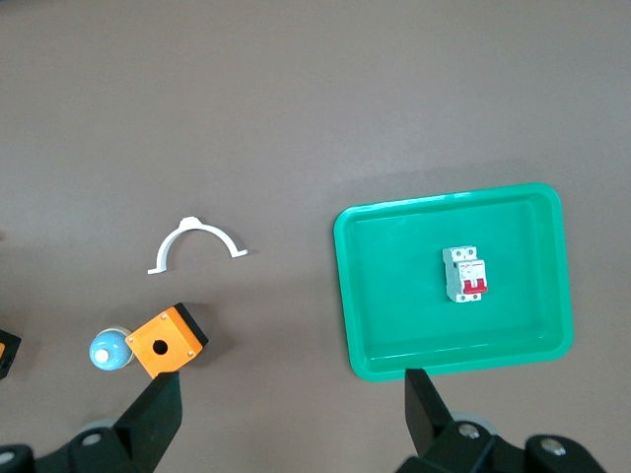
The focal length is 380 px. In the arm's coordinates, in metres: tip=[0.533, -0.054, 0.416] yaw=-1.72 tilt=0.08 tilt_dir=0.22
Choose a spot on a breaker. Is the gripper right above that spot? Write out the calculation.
Breaker: pixel (465, 271)
Going straight down, the gripper lands at: (316, 266)
Gap right in the image ≈ 0.203 m
Gap up in the image ≈ -0.001 m
Image right, in the arm's axes = (cos(yaw), sin(yaw)) = (cos(-1.72), sin(-1.72)) = (-0.149, -0.989)
Image up, in the arm's axes = (-sin(yaw), cos(yaw)) = (0.989, -0.149)
Move = gap right · image right + gap up · image up = 0.203 · (-0.149, -0.989) + (-0.001) · (0.989, -0.149) = (-0.031, -0.201) m
New position = tip + move = (0.533, -0.054) + (-0.031, -0.201) = (0.502, -0.255) m
Length of the move = √((-0.031)² + (-0.201)²) = 0.203 m
Lined up (within 0.02 m)? 0.203 ≥ 0.02, so no
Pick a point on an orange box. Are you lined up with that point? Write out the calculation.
Orange box: pixel (170, 340)
Going straight down, the gripper lands at: (316, 266)
Gap right in the image ≈ -0.204 m
Gap up in the image ≈ -0.095 m
Image right, in the arm's axes = (cos(yaw), sin(yaw)) = (cos(-1.72), sin(-1.72)) = (-0.149, -0.989)
Image up, in the arm's axes = (-sin(yaw), cos(yaw)) = (0.989, -0.149)
Move = gap right · image right + gap up · image up = -0.204 · (-0.149, -0.989) + (-0.095) · (0.989, -0.149) = (-0.064, 0.216) m
New position = tip + move = (0.533, -0.054) + (-0.064, 0.216) = (0.469, 0.162) m
Length of the move = √((-0.064)² + 0.216²) = 0.225 m
Lined up (within 0.02 m)? 0.225 ≥ 0.02, so no
